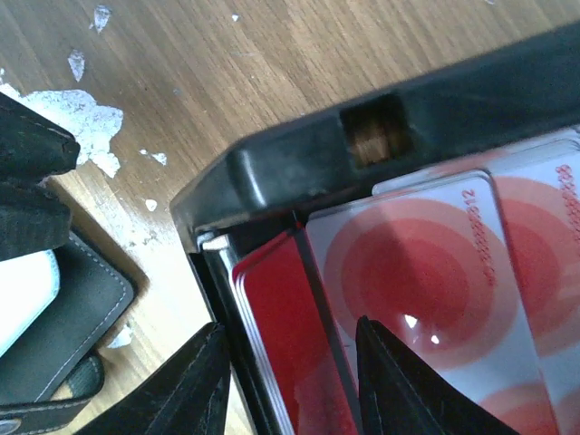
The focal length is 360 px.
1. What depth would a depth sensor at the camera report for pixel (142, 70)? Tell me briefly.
About 12.5 cm.
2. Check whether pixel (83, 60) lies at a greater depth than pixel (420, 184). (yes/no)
yes
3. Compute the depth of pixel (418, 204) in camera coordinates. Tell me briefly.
Roughly 9.5 cm.
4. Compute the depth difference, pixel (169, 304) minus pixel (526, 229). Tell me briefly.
Around 5.0 cm deeper.
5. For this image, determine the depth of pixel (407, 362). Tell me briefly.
Around 6.9 cm.
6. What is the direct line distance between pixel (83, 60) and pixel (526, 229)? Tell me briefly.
About 15.4 cm, straight-line.
